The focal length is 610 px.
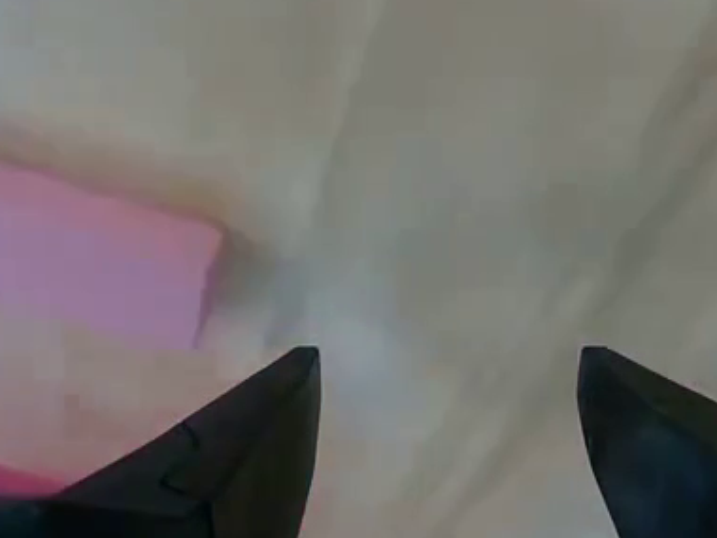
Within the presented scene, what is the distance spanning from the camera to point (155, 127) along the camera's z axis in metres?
0.110

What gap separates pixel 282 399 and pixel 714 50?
84mm

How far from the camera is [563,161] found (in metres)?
0.105

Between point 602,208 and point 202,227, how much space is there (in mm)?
76

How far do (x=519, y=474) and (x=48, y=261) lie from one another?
12.4 centimetres

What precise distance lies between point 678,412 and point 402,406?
0.081 metres

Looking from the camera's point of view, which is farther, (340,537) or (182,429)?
(340,537)

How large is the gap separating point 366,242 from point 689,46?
65 millimetres

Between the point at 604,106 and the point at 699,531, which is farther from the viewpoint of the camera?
the point at 604,106

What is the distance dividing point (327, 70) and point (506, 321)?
6.4cm

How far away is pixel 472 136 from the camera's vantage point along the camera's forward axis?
105mm

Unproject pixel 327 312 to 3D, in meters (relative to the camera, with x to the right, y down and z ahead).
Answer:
(-0.006, 0.009, 0.133)

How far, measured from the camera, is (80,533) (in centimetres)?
3.9

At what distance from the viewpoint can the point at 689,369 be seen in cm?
13.2

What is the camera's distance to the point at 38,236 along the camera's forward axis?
0.119m

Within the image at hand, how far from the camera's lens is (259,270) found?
0.128 m

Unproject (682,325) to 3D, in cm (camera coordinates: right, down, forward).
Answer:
(6.9, 1.2, 12.5)

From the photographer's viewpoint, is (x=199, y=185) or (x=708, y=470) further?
(x=199, y=185)

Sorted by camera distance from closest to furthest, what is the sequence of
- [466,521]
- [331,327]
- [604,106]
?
[604,106] → [331,327] → [466,521]

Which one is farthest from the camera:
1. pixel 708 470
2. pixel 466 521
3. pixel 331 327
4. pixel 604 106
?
pixel 466 521

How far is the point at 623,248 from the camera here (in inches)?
4.53

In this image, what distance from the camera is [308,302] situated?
13.2 cm

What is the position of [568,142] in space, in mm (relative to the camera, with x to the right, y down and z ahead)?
(36, -22, 103)
